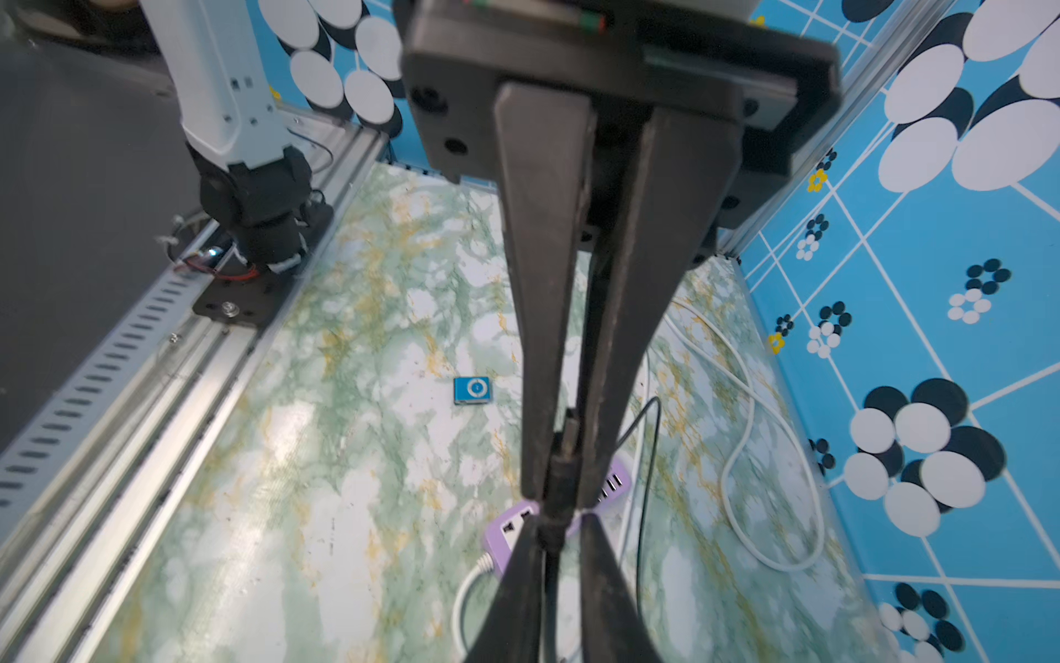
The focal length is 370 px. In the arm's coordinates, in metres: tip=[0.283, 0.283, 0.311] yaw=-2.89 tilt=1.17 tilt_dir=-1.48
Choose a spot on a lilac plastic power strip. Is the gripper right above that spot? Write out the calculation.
Lilac plastic power strip: pixel (502, 532)
Spot straight below the gripper: (552, 535)
Gap right in the picture ≈ 0.053 m, after correcting for the viewing angle (in raw pixels, the point is left of the landing spot)
Gap up in the picture ≈ 0.054 m
Picture right, in the arm's axes = (cos(yaw), sin(yaw)) = (cos(-2.89), sin(-2.89)) = (-0.969, -0.249)
Picture up, in the arm's axes = (-sin(yaw), cos(yaw)) = (0.249, -0.969)
Move = gap right * picture right + gap up * picture up = 0.053 * (-0.969, -0.249) + 0.054 * (0.249, -0.969) = (-0.038, -0.066) m
Target = tip + move = (0.283, 0.283) + (-0.038, -0.066) = (0.245, 0.217) m
Distance to move = sqrt((-0.038)^2 + (-0.066)^2) = 0.076 m
Lined up (within 0.02 m)? 0.076 >= 0.02, so no
